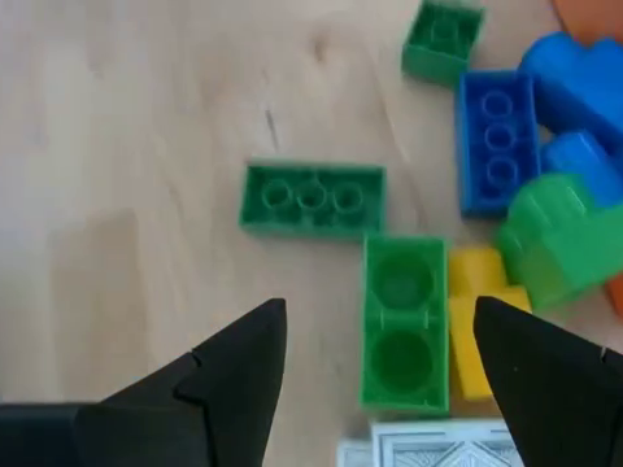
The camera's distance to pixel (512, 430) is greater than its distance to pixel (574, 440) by 0.020 meters.
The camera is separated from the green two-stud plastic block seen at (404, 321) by 0.153 meters.
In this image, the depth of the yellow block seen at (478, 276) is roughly 0.159 meters.
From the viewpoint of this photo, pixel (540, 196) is 0.142 meters away.
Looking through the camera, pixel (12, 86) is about 0.253 meters away.
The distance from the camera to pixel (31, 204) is 0.232 meters.
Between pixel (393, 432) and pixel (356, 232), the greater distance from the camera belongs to pixel (356, 232).
